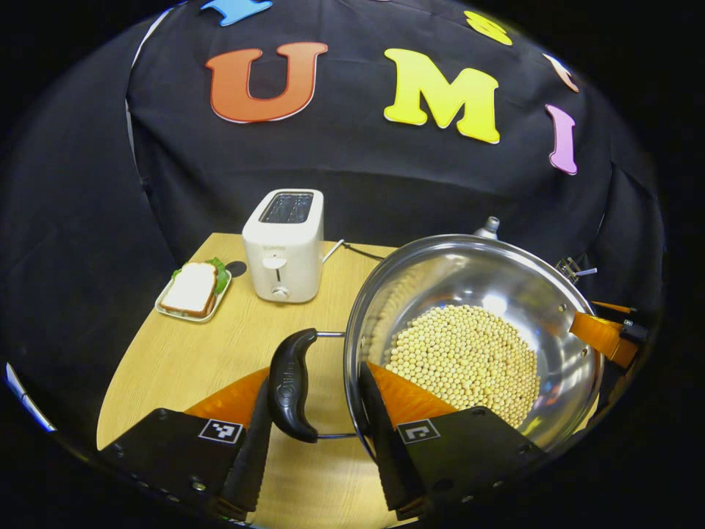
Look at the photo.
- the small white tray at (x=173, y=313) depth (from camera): 33.3 cm.
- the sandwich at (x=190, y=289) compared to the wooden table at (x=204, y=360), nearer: The wooden table.
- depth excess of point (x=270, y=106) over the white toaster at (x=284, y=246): 9.4 cm.
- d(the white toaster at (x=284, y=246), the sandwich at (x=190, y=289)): 21.7 cm.
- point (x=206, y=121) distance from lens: 41.5 cm.
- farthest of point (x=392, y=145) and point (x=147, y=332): Point (x=392, y=145).
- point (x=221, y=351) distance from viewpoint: 31.4 cm.
